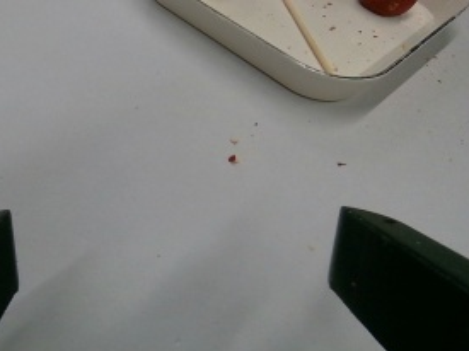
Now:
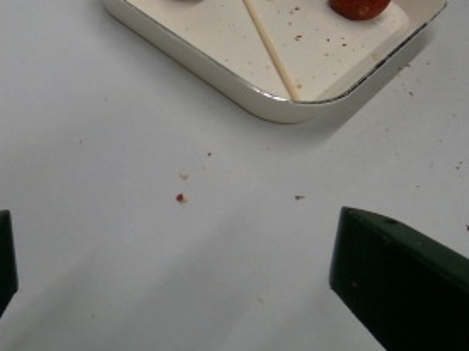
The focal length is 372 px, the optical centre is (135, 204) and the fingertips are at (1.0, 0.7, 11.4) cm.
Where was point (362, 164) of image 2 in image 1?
[397, 139]
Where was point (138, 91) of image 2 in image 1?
[186, 68]
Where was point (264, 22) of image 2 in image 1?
[300, 14]
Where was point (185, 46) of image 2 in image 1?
[229, 25]
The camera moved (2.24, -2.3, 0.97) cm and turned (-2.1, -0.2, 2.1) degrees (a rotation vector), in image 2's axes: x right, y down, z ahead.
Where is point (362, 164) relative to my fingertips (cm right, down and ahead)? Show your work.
Same point in image 1: (397, 139)
Lens distortion: small
Corrected for the turn = (397, 139) rotated by (2.1, 0.2, -2.1) degrees = (398, 115)
Shift in y = 115 - 164 = -49 px
Pixels from centre = 115 - 204 = -89 px
Depth = (focal length × move down - pixels from centre × move ahead) / shift = (372 × (-2.3) - (-89) × 0.97) / (-49) = (-855.6 - (-86.33)) / (-49) = -769.27 / (-49) = 15.7 cm
Right of the camera = (x - centre x) × depth / focal length = (362 - 135) × 15.7 / 372 = 9.6 cm
Down from the camera = (y - centre y) × depth / focal length = (164 - 204) × 15.7 / 372 = -1.7 cm
Offset = (right, down, depth) - fingertips = (9.6, -1.7, 15.7) - (1.0, 0.7, 11.4) = (8.6, -2.4, 4.3) cm
Between the fingers? no
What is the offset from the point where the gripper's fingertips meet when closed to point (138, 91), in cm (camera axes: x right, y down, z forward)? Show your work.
Same point in image 1: (186, 68)
Lens distortion: small
Corrected for the turn = (186, 68) rotated by (2.1, 0.2, -2.1) degrees = (183, 50)
Shift in x = 183 - 138 = 45 px
Pixels from centre = 183 - 135 = 48 px
Depth = (focal length × move right - pixels from centre × move ahead) / shift = (372 × 2.24 - 48 × 0.97) / 45 = (833.28 - 46.56) / 45 = 786.72 / 45 = 17.5 cm
Right of the camera = (x - centre x) × depth / focal length = (138 - 135) × 17.5 / 372 = 0.1 cm
Down from the camera = (y - centre y) × depth / focal length = (91 - 204) × 17.5 / 372 = -5.3 cm
Offset = (right, down, depth) - fingertips = (0.1, -5.3, 17.5) - (1.0, 0.7, 11.4) = (-0.9, -6.0, 6.1) cm
Between the fingers? no
